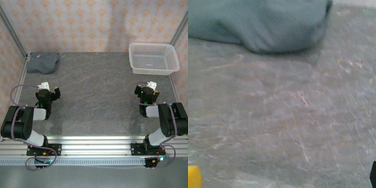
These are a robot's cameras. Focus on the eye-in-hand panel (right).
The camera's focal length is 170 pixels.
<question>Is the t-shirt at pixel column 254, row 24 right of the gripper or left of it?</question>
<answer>left</answer>
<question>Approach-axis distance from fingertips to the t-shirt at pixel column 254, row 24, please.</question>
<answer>20.3 centimetres</answer>
